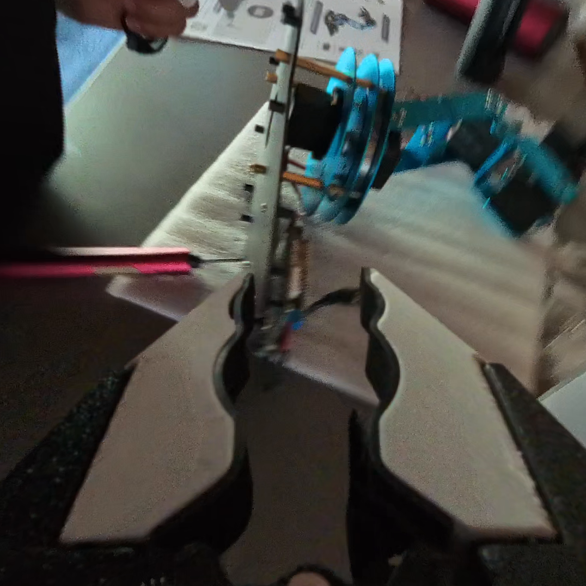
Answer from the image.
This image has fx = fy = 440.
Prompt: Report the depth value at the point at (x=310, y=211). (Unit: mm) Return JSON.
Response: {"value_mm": 346}

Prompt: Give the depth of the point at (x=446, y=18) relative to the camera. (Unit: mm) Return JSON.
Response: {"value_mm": 650}

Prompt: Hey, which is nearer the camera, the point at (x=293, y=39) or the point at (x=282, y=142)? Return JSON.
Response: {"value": "point at (x=282, y=142)"}

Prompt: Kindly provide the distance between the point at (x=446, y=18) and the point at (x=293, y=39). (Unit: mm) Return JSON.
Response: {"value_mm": 489}

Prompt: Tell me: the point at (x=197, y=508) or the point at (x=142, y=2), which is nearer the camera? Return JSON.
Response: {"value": "point at (x=197, y=508)"}

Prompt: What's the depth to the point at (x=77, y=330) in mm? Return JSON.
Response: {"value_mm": 312}

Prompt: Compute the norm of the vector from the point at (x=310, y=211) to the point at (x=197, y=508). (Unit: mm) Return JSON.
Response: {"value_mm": 298}

